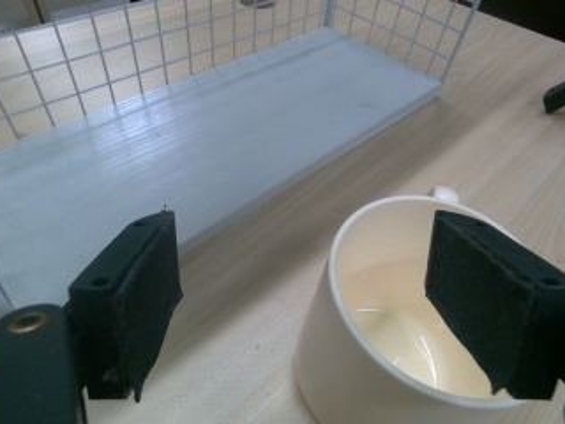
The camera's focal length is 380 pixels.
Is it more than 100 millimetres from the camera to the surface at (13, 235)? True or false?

true

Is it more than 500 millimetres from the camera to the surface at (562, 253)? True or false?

false

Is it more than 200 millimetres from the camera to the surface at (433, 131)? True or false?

true

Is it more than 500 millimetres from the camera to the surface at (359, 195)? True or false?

false

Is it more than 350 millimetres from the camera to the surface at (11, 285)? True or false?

false

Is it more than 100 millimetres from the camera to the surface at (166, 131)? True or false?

true

